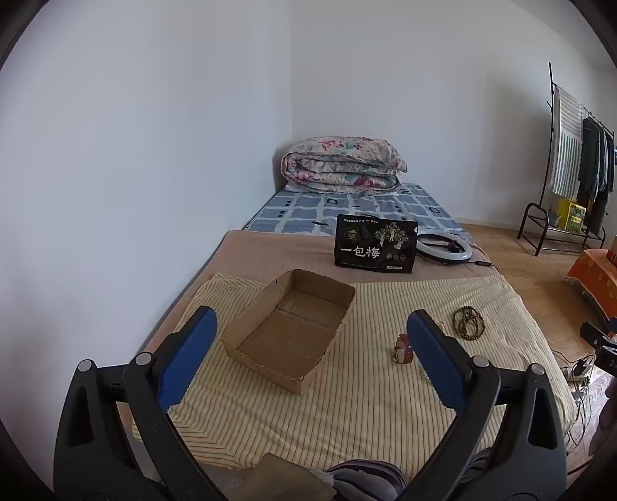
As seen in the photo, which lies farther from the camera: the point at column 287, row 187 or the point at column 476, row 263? point at column 287, row 187
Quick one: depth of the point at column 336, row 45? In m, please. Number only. 1.31
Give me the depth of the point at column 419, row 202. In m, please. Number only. 1.30
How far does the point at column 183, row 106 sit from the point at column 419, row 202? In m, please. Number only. 1.28
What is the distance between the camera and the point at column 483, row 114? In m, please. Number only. 1.35
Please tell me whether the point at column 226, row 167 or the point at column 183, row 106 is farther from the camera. point at column 226, row 167
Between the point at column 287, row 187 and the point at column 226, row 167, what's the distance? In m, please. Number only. 0.65
